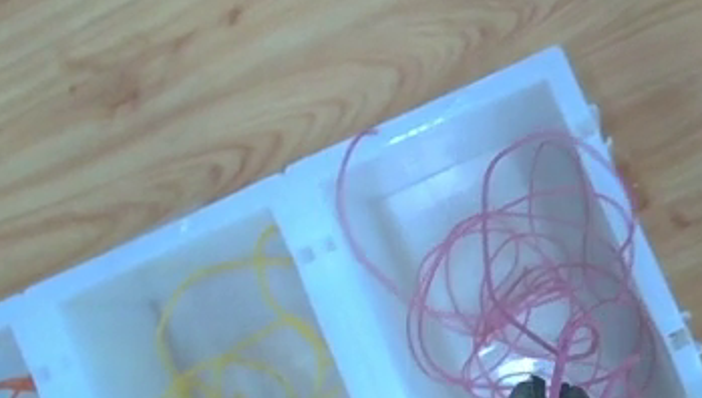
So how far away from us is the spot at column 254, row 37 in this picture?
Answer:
Roughly 0.463m
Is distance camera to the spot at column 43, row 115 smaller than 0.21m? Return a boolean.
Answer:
False
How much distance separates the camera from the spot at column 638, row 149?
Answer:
Roughly 0.398m
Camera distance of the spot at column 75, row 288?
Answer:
Roughly 0.387m
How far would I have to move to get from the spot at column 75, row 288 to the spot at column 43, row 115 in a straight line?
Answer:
Roughly 0.138m
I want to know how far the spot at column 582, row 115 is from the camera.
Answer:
Roughly 0.332m
